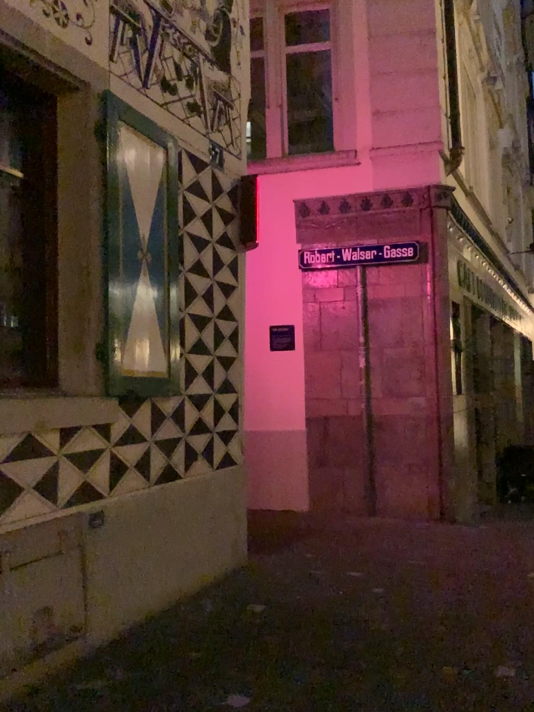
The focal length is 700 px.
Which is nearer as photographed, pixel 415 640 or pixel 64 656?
pixel 64 656

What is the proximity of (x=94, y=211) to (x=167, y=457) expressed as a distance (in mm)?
1518

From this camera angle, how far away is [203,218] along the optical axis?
15.5 ft

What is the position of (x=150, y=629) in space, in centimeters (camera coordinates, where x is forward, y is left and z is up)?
(374, 62, -146)

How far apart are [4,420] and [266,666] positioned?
164 centimetres

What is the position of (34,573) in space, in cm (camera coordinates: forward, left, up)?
(318, 105, -98)

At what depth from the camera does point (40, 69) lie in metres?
3.43

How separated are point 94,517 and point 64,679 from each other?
0.78 metres

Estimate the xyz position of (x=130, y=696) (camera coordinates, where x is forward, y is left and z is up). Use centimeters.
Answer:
(296, 57, -143)

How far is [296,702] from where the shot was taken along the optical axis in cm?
289

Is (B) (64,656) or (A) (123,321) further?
(A) (123,321)

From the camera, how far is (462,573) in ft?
15.7

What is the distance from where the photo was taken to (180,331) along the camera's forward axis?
4384mm

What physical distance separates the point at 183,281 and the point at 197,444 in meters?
1.07

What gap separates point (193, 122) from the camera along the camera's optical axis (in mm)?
4645

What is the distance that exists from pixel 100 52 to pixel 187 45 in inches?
42.1

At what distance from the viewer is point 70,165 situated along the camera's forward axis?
12.1 ft

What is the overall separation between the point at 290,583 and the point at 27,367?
218 centimetres

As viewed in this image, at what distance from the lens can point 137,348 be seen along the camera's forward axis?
3916mm

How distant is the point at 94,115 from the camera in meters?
3.71
